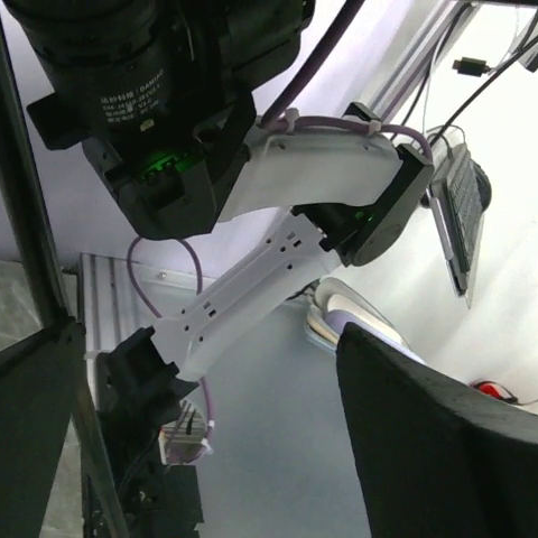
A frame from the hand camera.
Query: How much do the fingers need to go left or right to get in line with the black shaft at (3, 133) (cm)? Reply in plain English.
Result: My estimate is 4.1 centimetres to the left.
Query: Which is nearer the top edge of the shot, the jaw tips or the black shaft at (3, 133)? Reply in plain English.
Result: The black shaft at (3, 133) is nearer the top of the shot than the jaw tips.
